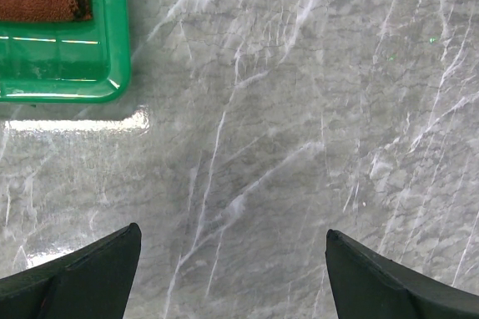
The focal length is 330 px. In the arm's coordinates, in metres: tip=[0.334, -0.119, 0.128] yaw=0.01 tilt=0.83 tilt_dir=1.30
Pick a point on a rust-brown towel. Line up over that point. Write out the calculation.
Rust-brown towel: pixel (18, 8)
Where the gripper would land: (196, 205)
Gap right in the picture ≈ -0.112 m
Gap up in the picture ≈ 0.128 m
Picture right, in the arm's axes = (cos(yaw), sin(yaw)) = (cos(0.01), sin(0.01)) = (1.000, 0.010)
Picture up, in the arm's axes = (-sin(yaw), cos(yaw)) = (-0.010, 1.000)
Move = gap right × picture right + gap up × picture up = -0.112 × (1.000, 0.010) + 0.128 × (-0.010, 1.000) = (-0.113, 0.127) m
New position = tip + move = (0.334, -0.119) + (-0.113, 0.127) = (0.221, 0.008) m
Length of the move = √((-0.113)² + 0.127²) = 0.170 m
Lined up before moving (within 0.02 m)? 0.170 ≥ 0.02, so no
